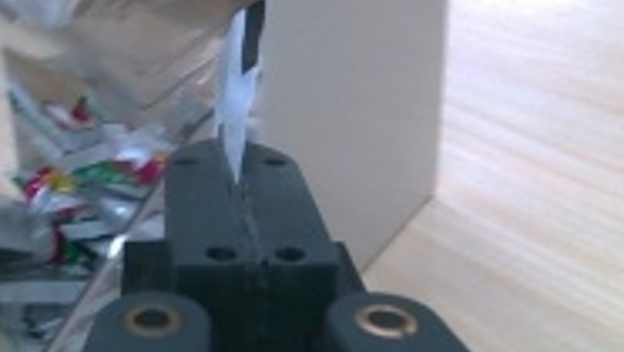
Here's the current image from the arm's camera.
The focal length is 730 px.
Guess how far the spot at (x=541, y=266) is from the lens. Round it.
Around 30 centimetres.

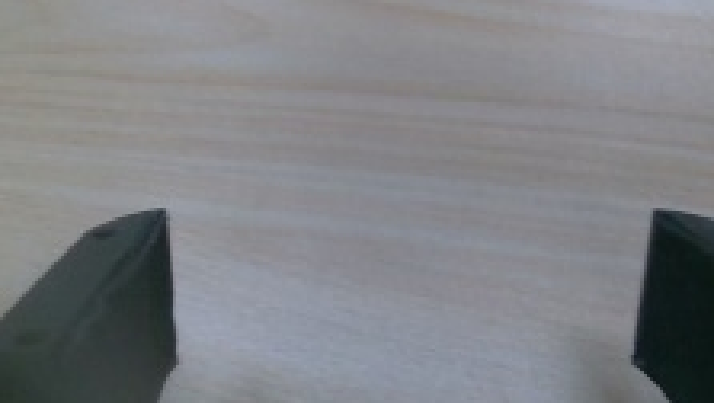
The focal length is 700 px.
Guess how far the spot at (x=651, y=100) is from the lens. Round it.
Around 14 centimetres.

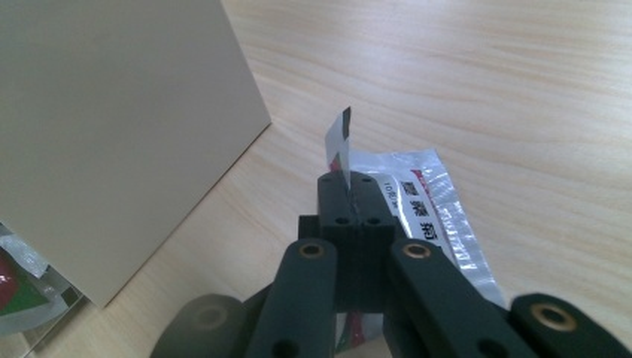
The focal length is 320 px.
Guess how far the spot at (x=589, y=63) is from the lens. Round it.
Around 17 centimetres.

